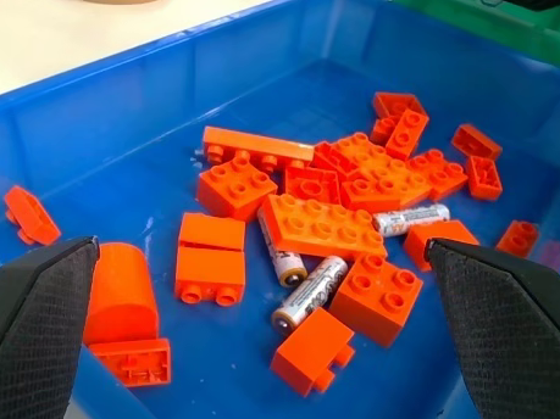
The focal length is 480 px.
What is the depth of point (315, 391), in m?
0.196
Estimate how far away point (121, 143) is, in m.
0.278
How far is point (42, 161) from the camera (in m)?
0.241
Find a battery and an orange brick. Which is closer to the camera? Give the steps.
Battery: pixel (323, 280), depth ≈ 21.7 cm
Orange brick: pixel (305, 359), depth ≈ 18.8 cm
Compare the depths: 18.8 < 21.7
Closer: orange brick
